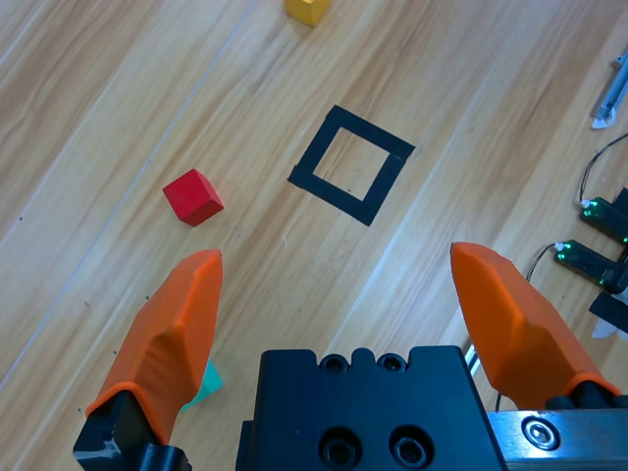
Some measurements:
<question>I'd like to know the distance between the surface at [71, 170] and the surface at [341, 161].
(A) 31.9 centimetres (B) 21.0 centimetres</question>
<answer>A</answer>
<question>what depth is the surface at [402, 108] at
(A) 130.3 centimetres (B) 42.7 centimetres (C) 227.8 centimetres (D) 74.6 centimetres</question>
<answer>B</answer>
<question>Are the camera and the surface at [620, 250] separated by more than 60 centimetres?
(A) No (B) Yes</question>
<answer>A</answer>
